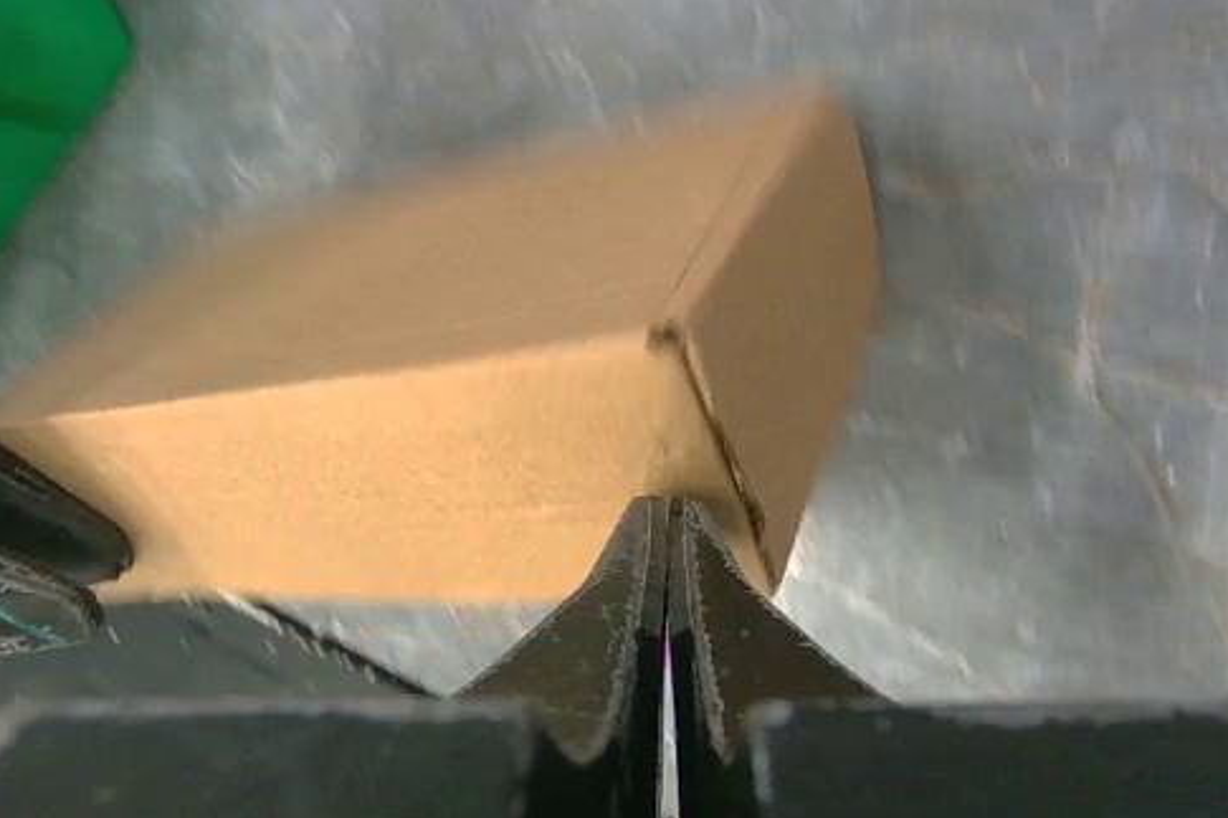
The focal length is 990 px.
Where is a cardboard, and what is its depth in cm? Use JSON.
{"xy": [411, 388], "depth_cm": 15.9}
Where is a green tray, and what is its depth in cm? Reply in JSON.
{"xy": [21, 46], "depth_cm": 30.3}
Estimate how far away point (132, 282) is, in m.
0.342
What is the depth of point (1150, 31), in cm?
19.6
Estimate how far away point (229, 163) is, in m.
0.319
